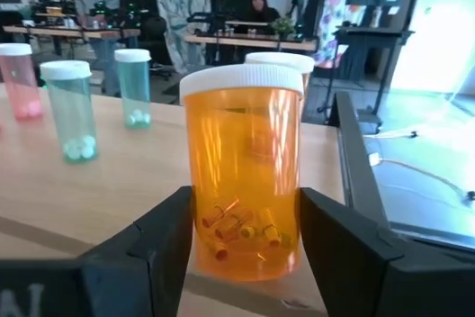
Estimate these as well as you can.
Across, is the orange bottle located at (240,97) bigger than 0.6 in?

yes

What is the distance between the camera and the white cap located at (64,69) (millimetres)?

173

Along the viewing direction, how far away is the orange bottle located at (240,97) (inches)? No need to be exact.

3

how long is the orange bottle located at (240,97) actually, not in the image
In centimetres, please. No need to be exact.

7

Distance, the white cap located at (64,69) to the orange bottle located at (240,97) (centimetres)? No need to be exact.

13

